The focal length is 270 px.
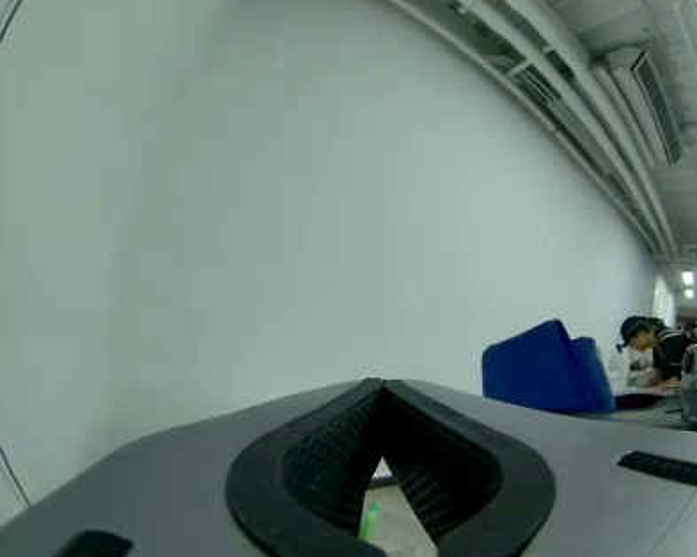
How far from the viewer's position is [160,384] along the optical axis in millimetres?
906

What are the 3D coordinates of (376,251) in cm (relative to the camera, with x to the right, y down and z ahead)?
(12.3, -11.9, 115.4)

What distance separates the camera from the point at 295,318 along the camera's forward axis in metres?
1.068

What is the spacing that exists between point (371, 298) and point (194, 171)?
2.858 ft

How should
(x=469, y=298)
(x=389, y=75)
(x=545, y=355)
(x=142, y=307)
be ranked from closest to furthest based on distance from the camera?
(x=545, y=355) < (x=142, y=307) < (x=389, y=75) < (x=469, y=298)

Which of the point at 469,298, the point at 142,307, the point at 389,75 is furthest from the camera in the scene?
the point at 469,298

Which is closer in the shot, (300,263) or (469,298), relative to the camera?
(300,263)

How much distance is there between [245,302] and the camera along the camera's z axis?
0.992 meters

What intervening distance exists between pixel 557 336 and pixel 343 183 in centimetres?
101.6

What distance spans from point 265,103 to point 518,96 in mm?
1566

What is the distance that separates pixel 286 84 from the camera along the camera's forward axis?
3.024 feet

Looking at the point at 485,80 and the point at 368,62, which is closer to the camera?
the point at 368,62

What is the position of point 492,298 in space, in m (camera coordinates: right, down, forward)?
(0.834, 0.132, 1.438)

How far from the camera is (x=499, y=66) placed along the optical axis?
119.4 centimetres

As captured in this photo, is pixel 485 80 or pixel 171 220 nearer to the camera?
pixel 171 220

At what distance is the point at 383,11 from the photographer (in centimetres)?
100.0

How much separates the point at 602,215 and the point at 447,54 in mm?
2196

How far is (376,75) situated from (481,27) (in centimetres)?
94.5

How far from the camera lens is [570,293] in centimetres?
177.1

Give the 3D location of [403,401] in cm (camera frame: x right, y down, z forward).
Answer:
(1.9, 4.5, 9.2)

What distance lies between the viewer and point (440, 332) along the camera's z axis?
1.330 m

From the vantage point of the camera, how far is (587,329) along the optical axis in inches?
77.74

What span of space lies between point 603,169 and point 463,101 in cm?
190.9
